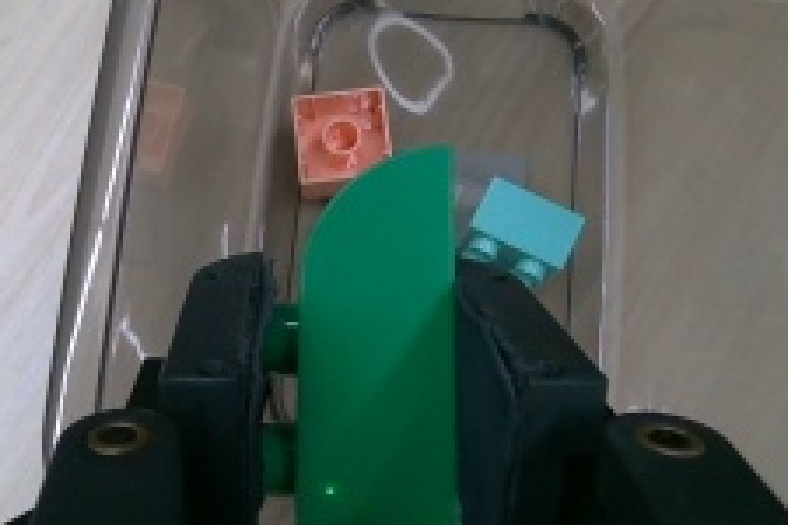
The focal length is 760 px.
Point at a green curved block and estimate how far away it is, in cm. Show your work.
Pixel: (376, 379)
Opposite edges: (299, 341), (453, 341)
Size in pixels = 453 - 299 = 154 px
True size ≈ 1.9 cm
Distance from the camera = focal length · true size / size in pixels = 760 · 1.9 / 154 = 9.4 cm
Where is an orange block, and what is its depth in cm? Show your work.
Pixel: (341, 131)
Opposite edges: (298, 148), (385, 138)
Size in pixels = √((385 - 298)² + (148 - 138)²) = 88 px
True size ≈ 3.0 cm
Distance from the camera = focal length · true size / size in pixels = 760 · 3.0 / 88 = 25.9 cm
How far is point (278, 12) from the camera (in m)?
0.29
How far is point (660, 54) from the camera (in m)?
0.29
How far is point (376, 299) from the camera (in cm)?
9.6
